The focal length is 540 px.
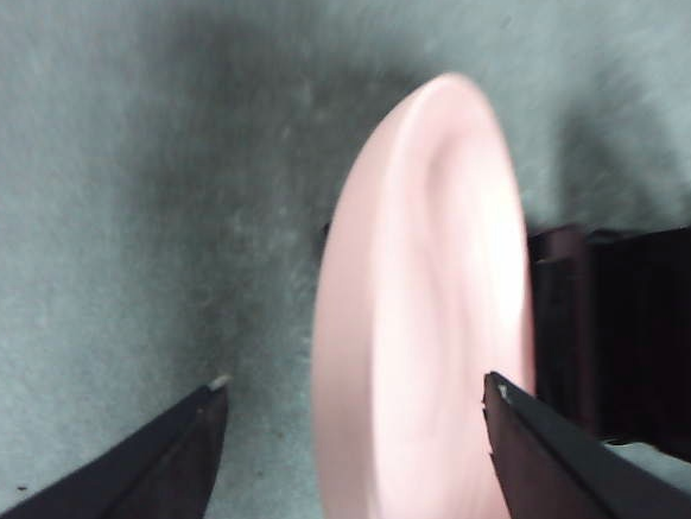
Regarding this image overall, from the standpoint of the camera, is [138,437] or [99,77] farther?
[99,77]

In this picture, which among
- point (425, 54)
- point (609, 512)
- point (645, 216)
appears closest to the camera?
point (609, 512)

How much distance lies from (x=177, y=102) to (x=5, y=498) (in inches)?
7.67

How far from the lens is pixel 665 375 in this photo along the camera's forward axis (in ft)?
0.885

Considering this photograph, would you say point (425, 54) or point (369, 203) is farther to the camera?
point (425, 54)

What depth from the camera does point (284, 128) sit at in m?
0.281

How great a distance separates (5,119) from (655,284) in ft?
1.066

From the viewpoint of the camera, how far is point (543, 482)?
9.0 cm

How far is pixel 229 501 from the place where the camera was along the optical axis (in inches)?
10.14

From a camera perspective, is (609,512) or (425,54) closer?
(609,512)

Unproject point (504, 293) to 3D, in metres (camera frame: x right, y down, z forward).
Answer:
(0.077, 0.017, 0.259)

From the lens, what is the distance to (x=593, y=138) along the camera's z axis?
12.81 inches

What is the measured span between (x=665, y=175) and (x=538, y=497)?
0.309 m

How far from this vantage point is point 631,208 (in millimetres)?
327

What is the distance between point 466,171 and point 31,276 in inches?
7.90

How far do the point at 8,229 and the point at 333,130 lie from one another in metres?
0.160

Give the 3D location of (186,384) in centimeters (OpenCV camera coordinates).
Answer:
(-7.5, 5.9, 25.8)

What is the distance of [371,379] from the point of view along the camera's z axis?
0.116 meters

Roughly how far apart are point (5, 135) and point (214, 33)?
4.30 inches

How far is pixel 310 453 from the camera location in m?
0.268

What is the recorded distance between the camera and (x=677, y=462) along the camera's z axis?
31.6 centimetres

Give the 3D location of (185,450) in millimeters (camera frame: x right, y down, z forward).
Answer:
(-29, 35, 99)

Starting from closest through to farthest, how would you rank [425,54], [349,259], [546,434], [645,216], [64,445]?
[546,434] → [349,259] → [64,445] → [425,54] → [645,216]
